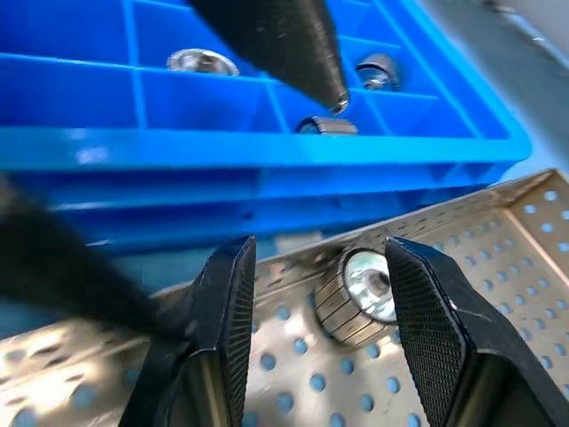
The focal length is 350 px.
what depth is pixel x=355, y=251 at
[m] 0.139 m
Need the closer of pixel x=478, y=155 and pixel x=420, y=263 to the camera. Pixel x=420, y=263
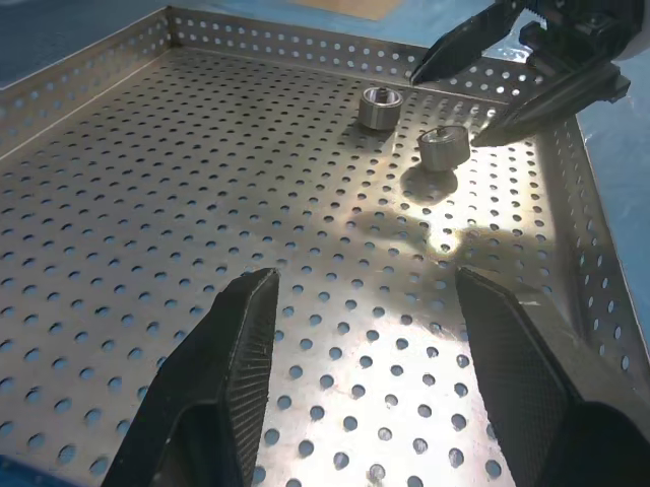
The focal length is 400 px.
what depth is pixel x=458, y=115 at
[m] 0.350 m
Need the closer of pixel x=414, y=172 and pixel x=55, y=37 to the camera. Pixel x=414, y=172
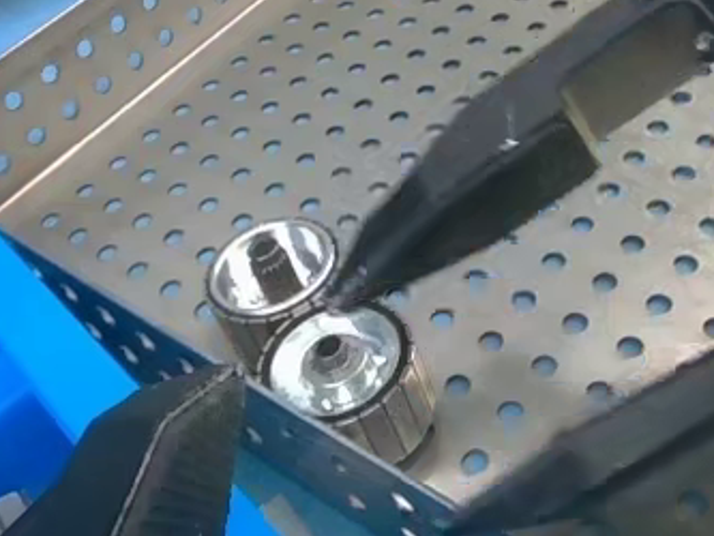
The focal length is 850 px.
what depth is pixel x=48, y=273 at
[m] 0.196 m
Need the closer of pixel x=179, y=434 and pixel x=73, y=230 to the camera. Pixel x=179, y=434
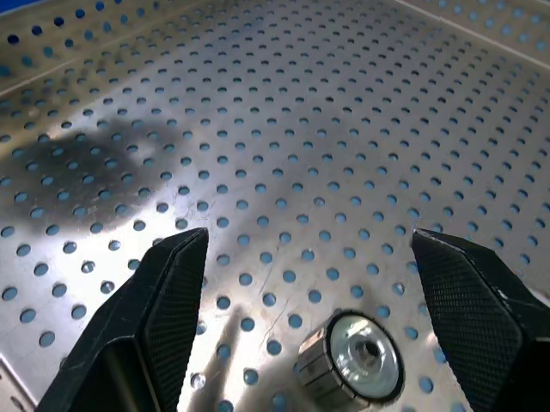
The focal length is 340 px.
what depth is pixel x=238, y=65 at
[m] 0.248 m
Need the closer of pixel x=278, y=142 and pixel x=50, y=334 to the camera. Pixel x=50, y=334
